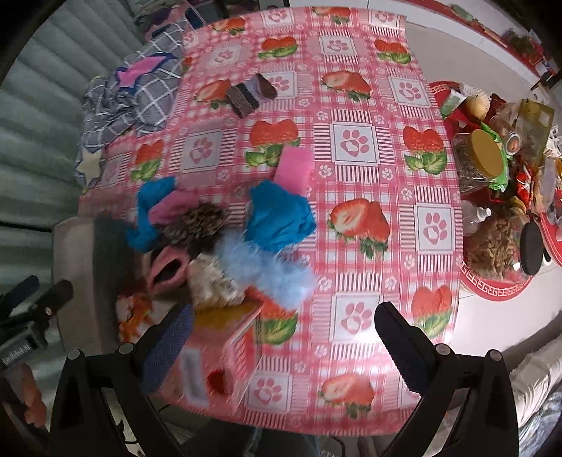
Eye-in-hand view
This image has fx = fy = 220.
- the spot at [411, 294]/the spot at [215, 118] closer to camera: the spot at [411, 294]
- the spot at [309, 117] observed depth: 0.295 meters
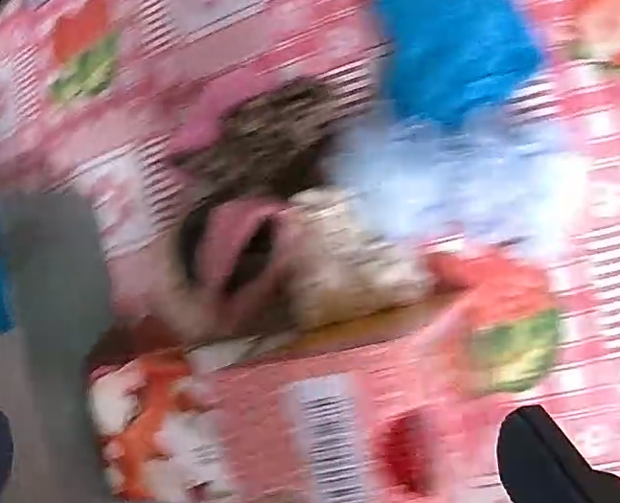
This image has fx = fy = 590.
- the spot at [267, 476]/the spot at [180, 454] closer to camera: the spot at [267, 476]
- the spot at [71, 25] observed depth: 0.416 meters
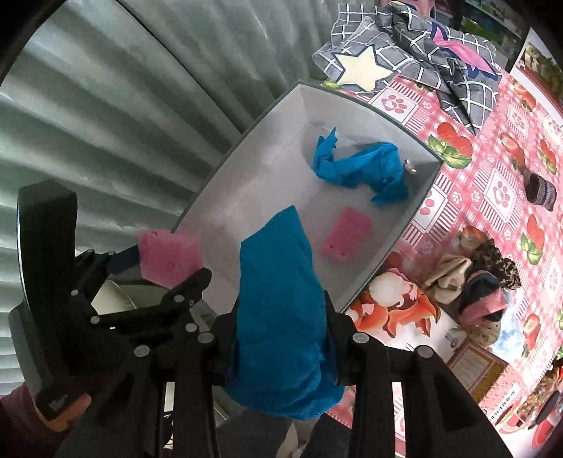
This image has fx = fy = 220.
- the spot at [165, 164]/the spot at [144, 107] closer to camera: the spot at [144, 107]
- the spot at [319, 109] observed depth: 0.256 meters
